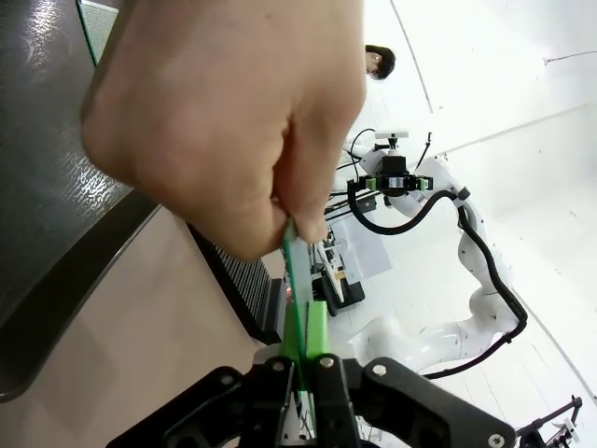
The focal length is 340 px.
1. What's the depth to pixel (517,224), in feet?
around 13.9 ft
2. How far from pixel (411,78) is pixel (517,224), in feet?
around 8.4 ft
3. What depth does the camera see pixel (411,78) at, in feet?
around 12.3 ft
4. Tell me the distance from the camera to pixel (549,214). In feet, please.
around 13.5 ft
5. What's the distance to pixel (447,125) from the camera position, in feet?
around 13.1 ft
